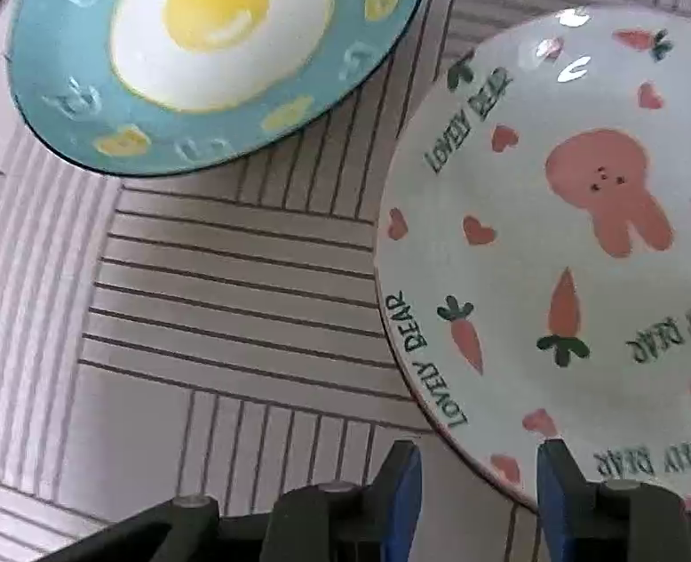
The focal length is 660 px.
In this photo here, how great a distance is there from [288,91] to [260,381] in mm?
123

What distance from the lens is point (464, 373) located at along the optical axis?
21.6 centimetres

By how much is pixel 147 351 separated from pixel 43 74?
14.1cm

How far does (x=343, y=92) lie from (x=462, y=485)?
0.505ft

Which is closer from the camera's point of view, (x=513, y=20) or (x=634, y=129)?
(x=634, y=129)

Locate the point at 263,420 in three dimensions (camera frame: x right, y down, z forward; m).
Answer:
(-0.032, 0.052, 0.249)

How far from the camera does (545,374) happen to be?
0.223 metres

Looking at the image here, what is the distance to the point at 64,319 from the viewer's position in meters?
0.270

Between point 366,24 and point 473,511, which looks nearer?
point 473,511

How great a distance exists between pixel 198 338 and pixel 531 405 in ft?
0.431

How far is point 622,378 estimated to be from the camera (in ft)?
0.721

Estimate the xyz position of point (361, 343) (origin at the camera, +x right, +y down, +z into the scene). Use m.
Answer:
(0.006, 0.024, 0.252)

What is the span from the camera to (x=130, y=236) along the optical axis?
27.7cm

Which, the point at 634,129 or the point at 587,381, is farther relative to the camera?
the point at 634,129

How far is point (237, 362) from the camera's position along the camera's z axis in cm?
25.7

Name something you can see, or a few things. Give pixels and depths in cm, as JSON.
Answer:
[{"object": "rabbit plate", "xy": [631, 252], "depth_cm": 23.3}]

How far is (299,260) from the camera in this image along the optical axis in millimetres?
264

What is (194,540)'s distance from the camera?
0.085 metres
